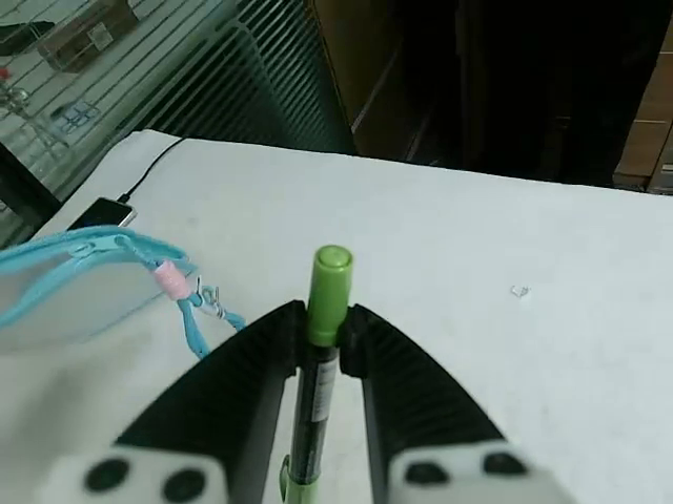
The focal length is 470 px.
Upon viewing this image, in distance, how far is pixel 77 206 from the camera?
68.1 cm

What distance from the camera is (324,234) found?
1.788 ft

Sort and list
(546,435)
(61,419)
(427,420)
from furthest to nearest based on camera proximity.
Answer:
(61,419) > (546,435) > (427,420)

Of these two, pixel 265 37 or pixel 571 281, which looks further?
pixel 265 37

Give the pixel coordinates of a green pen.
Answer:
(327,299)

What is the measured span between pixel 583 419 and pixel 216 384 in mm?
355

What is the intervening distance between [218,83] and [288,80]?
0.218 m

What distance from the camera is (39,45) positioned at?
63.6 centimetres

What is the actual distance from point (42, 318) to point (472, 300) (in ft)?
1.630

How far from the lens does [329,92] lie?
1.218 metres

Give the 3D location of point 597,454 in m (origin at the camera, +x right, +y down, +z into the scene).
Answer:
(0.186, 0.150, 0.352)

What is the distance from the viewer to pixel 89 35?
694 mm

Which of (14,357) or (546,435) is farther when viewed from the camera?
(14,357)

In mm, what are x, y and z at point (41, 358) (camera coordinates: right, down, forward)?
(-340, 119, 529)

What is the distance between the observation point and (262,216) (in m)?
0.585

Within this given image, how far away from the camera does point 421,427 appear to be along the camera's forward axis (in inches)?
3.66

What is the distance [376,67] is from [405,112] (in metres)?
0.261

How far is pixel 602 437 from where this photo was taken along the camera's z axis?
358mm
